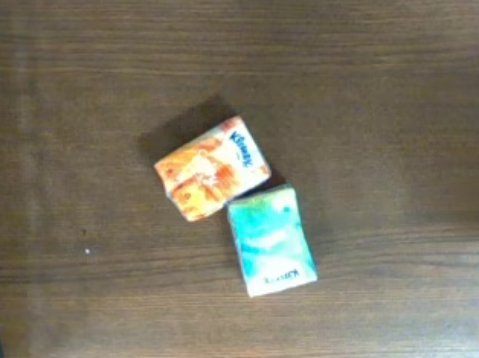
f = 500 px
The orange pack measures 5.2 cm across.
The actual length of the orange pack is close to 7.6 cm.
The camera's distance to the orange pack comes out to 37.4 cm.
